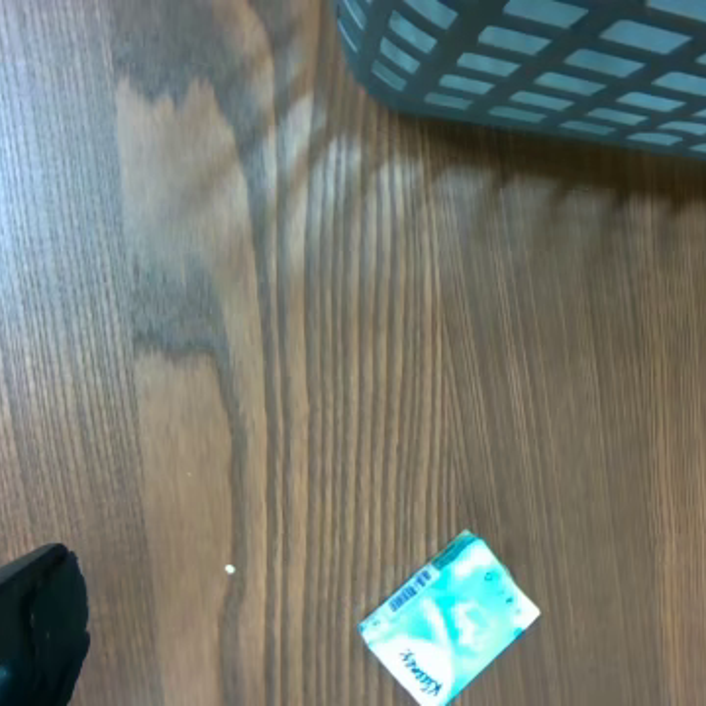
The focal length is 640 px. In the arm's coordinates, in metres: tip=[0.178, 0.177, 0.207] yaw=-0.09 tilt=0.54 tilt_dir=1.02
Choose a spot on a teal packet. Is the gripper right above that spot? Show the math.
Teal packet: pixel (459, 610)
Going straight down, the gripper lands at: (280, 432)
Error right in the image ≈ 0.085 m
Error up in the image ≈ -0.086 m
Image right, in the arm's axes = (cos(yaw), sin(yaw)) = (cos(-0.09), sin(-0.09)) = (0.996, -0.090)
Image up, in the arm's axes = (-sin(yaw), cos(yaw)) = (0.090, 0.996)
Move = error right × image right + error up × image up = 0.085 × (0.996, -0.090) + (-0.086) × (0.090, 0.996) = (0.077, -0.093) m
Goal = tip + move = (0.178, 0.177) + (0.077, -0.093) = (0.255, 0.084) m
Distance to move = √(0.077² + (-0.093)²) = 0.121 m
Lined up (within 0.02 m)? 0.121 ≥ 0.02, so no
